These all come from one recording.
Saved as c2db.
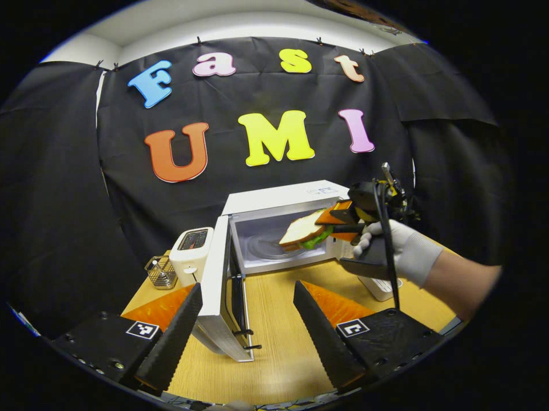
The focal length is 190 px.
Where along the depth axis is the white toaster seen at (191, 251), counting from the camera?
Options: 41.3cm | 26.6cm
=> 41.3cm
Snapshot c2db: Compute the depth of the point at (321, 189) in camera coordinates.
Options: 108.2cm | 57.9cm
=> 57.9cm
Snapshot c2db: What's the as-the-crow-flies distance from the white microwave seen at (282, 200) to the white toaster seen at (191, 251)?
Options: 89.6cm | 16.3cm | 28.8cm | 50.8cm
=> 28.8cm
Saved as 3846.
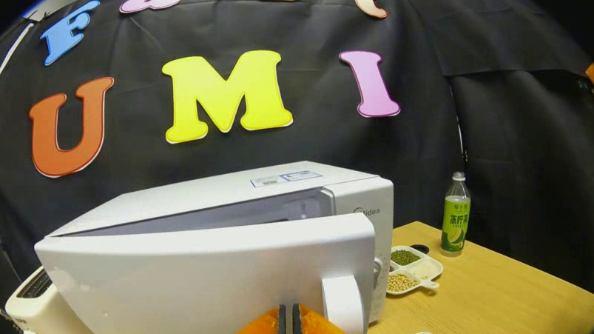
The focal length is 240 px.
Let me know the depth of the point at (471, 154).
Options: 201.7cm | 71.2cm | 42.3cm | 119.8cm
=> 71.2cm
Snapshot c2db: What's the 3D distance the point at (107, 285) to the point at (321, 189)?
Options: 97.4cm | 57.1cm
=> 97.4cm
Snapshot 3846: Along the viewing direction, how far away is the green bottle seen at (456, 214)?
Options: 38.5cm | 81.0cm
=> 38.5cm
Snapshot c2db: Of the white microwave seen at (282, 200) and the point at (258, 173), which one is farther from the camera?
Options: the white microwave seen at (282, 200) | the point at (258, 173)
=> the point at (258, 173)
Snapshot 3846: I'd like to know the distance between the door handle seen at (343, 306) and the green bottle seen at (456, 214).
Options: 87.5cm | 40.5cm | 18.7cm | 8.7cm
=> 40.5cm
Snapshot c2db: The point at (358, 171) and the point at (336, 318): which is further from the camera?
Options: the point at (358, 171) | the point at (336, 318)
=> the point at (358, 171)
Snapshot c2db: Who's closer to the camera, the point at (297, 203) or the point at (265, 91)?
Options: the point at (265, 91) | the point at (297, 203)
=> the point at (297, 203)
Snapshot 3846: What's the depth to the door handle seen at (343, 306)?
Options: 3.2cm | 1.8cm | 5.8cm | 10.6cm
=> 10.6cm
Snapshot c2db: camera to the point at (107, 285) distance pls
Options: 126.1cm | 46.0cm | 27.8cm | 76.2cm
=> 46.0cm
